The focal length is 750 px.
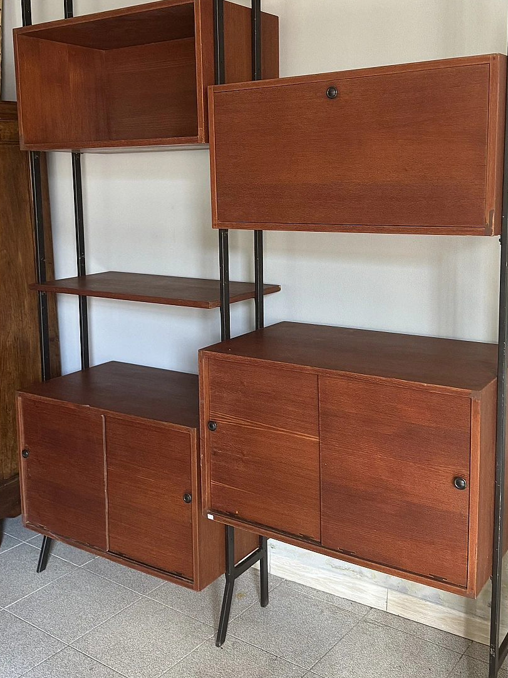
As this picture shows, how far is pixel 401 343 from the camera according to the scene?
2099 millimetres

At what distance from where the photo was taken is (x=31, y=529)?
2.56 meters

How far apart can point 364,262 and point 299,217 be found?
0.46m

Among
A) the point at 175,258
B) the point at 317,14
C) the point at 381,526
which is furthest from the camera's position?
the point at 175,258

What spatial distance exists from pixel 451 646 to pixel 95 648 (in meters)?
1.04

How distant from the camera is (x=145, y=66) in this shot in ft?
8.35

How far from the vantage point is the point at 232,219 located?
198 cm

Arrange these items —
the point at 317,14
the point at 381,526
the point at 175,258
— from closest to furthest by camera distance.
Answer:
the point at 381,526 → the point at 317,14 → the point at 175,258

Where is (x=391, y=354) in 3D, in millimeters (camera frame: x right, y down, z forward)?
(360, 38, 1980)

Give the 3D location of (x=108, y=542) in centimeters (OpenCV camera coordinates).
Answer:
(-46, 63, 240)

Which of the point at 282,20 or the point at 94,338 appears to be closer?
the point at 282,20

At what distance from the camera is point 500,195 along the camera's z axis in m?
1.63

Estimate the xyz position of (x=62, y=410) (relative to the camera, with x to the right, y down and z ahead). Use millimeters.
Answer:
(-608, 224, 2407)

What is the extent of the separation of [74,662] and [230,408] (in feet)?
2.84

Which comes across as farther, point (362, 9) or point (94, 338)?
point (94, 338)

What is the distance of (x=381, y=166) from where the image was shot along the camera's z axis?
5.58 ft

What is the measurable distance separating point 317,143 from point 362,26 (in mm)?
586

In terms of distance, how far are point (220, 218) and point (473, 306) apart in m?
0.74

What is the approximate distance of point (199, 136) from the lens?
200 centimetres

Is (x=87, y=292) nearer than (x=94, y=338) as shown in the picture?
Yes

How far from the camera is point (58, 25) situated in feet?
7.35

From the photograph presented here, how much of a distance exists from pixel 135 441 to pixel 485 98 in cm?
136

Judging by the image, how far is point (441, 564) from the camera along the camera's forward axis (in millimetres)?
1797
